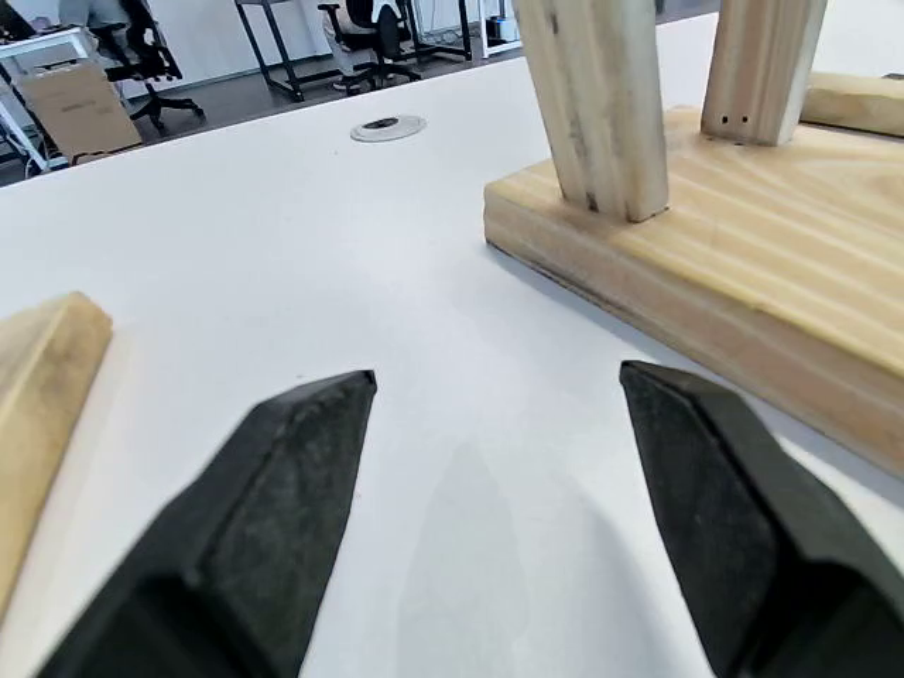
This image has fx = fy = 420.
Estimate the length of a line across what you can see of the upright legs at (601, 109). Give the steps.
Real span ≈ 4.2 cm
Endpoints: (542, 114), (661, 104)
Apparent span = √((661 − 542)² + (114 − 104)²) = 119 px
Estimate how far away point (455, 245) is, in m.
0.217
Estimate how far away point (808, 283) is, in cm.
12.2
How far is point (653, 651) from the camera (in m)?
0.088
